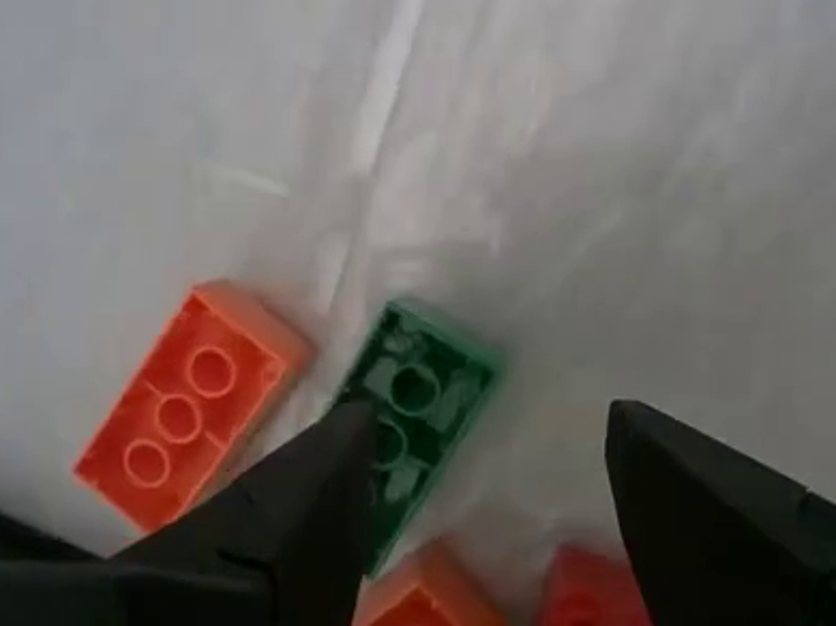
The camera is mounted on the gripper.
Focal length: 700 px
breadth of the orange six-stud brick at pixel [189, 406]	3.3 centimetres
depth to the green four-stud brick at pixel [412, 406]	16.8 centimetres
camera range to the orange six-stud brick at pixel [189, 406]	18.1 centimetres
